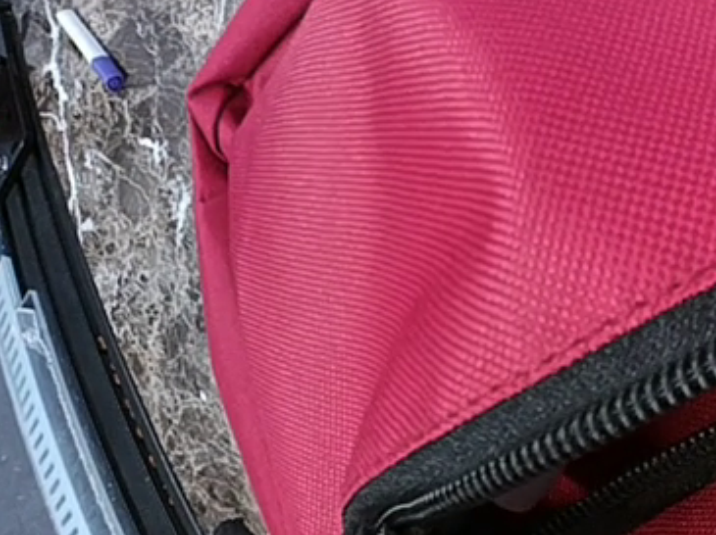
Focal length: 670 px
(1) Which of point [671, 341] and point [344, 57] is at the front, depth-wise? Format: JSON
Solution: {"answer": "point [671, 341]"}
(2) how far away is point [456, 443] from point [344, 57]
Report lengths in cm. Format: JSON
Solution: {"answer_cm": 6.7}
(3) Check if point [491, 296] is closer to camera than point [142, 369]. Format: JSON
Solution: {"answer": true}
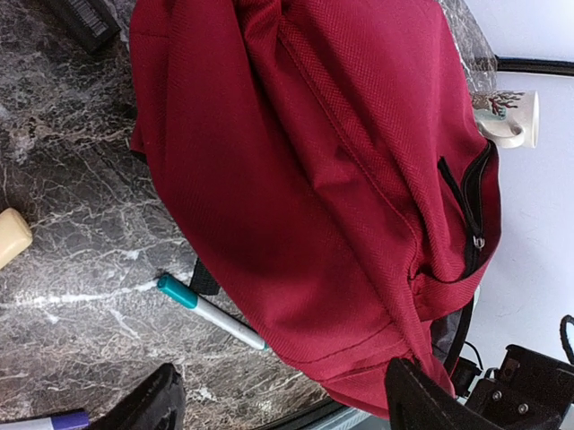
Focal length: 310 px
(4) Which of point [97, 47] and point [535, 244] is at the front, depth-wise? Format: JSON
Solution: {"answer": "point [97, 47]"}
(5) how far away is point [71, 43] from point [535, 244]
Report lengths in cm. Format: JSON
Solution: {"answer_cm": 89.0}
(6) Check if point [522, 200] is closer to camera than point [134, 265]. Format: JSON
Solution: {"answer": false}
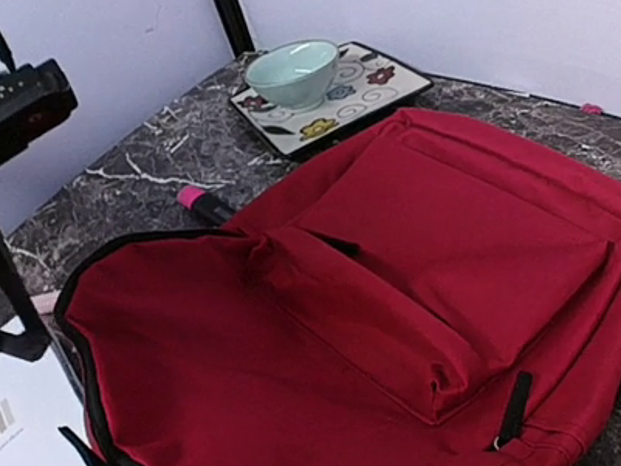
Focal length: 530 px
(7) Which of point [217, 132] and point [533, 133] is at the front, depth-wise? Format: JSON
Solution: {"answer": "point [533, 133]"}
(8) how far away is point [476, 95] from point [231, 256]
Report lengths in cm. Format: JSON
Solution: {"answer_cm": 36.2}
(9) Check if point [231, 256] is closer to camera than point [319, 14]. Format: JSON
Solution: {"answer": true}
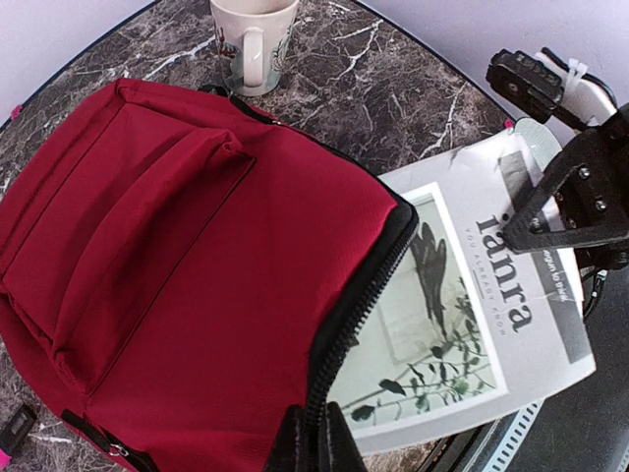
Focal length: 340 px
(10) Which of point [437, 221] and point [147, 307] is at the front, depth-wise? Format: JSON
Solution: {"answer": "point [437, 221]"}
(11) how far away is point [147, 307] from point [399, 184]
Report lengths in cm. Format: JSON
Solution: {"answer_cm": 20.7}
(12) Check if point [371, 149] is closer to camera than point [110, 377]. Format: JSON
Solution: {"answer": false}
